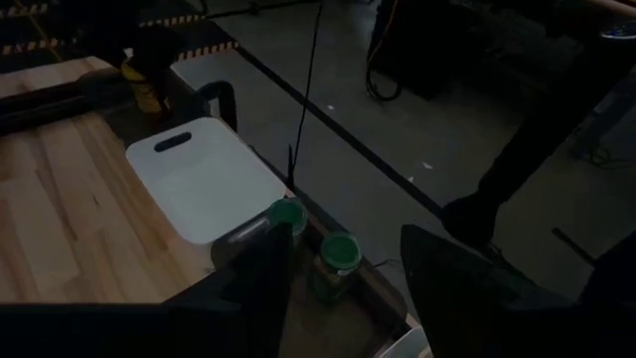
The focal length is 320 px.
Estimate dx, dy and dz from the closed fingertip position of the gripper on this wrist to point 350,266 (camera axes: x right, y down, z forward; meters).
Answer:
(0.021, 0.069, 0.222)

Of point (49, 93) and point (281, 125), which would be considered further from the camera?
point (281, 125)

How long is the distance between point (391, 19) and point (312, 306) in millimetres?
2265

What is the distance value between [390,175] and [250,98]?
3.476 ft

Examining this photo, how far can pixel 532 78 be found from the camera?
2244 millimetres

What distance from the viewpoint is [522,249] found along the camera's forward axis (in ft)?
5.39

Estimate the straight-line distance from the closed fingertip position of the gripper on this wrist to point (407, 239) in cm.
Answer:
2.0

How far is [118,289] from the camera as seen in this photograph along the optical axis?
1.263ft

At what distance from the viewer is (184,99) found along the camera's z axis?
60.2 cm

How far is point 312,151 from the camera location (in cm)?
190.5

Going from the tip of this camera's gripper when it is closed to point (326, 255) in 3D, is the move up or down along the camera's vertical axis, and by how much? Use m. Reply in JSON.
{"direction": "down", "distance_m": 0.059}

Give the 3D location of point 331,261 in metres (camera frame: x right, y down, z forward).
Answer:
(0.012, 0.083, 0.332)

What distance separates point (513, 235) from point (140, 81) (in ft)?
6.01

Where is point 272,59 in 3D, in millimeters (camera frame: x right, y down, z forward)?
(-375, -971, 2567)

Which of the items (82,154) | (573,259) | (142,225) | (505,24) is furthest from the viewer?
(505,24)

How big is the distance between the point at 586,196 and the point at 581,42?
1.02 meters

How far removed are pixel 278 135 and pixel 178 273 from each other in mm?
1598

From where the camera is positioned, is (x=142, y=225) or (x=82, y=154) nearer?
(x=142, y=225)

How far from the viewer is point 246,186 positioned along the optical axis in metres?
0.50

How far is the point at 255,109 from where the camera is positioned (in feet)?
6.86

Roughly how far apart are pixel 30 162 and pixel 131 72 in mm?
215

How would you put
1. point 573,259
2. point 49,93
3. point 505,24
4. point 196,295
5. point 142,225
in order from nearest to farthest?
point 196,295, point 142,225, point 49,93, point 573,259, point 505,24

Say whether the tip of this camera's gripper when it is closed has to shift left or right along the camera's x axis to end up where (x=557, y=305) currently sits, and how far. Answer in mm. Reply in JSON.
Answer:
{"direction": "right", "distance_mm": 30}

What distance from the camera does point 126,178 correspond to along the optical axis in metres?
0.49

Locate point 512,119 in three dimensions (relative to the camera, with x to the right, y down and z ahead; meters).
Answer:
(1.468, -0.463, 2.432)

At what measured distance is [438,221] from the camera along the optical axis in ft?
5.54

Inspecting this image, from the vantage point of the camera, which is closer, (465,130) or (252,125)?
(252,125)
